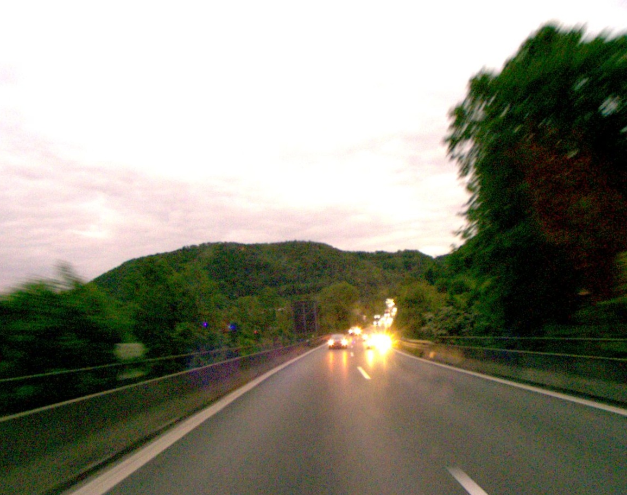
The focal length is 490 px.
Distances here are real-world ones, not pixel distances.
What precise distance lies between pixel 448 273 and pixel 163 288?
42.1 metres

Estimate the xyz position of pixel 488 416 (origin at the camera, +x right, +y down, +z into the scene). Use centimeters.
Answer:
(327, 314, 882)

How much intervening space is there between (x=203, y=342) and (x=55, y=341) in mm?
45997

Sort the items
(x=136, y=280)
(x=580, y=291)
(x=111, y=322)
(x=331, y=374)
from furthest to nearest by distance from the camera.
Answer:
(x=136, y=280), (x=580, y=291), (x=331, y=374), (x=111, y=322)

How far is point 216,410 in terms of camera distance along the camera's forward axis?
10841 mm

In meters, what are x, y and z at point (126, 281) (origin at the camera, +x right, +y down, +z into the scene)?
(-27.17, 5.08, 72.26)

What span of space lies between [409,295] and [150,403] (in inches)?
1993

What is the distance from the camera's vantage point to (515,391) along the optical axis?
477 inches

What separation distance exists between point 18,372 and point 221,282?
169ft

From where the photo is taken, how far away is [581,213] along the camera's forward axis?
22.7 m

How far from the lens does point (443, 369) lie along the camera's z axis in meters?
19.6

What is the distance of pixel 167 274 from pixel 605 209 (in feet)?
198

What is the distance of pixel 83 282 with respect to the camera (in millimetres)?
18002

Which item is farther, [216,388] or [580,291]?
[580,291]

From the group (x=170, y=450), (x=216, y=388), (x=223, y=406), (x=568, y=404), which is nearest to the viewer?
(x=170, y=450)

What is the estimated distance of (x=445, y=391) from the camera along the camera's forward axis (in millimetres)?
12795

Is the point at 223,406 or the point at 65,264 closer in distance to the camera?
the point at 223,406

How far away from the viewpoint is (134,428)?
23.2ft

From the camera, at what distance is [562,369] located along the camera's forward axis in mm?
11366

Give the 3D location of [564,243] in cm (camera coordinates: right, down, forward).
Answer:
(1210, -9, 2426)

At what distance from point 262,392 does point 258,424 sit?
16.5 ft

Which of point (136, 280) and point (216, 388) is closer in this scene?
point (216, 388)

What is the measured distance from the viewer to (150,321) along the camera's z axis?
6710cm
